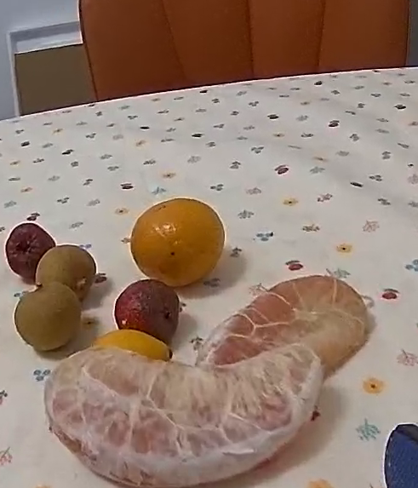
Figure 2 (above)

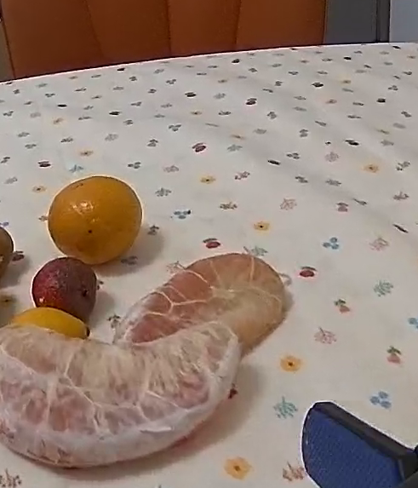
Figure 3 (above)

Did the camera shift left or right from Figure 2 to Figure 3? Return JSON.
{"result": "right"}

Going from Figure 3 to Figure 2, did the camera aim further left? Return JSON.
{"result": "yes"}

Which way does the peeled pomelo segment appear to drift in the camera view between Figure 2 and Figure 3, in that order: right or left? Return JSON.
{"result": "left"}

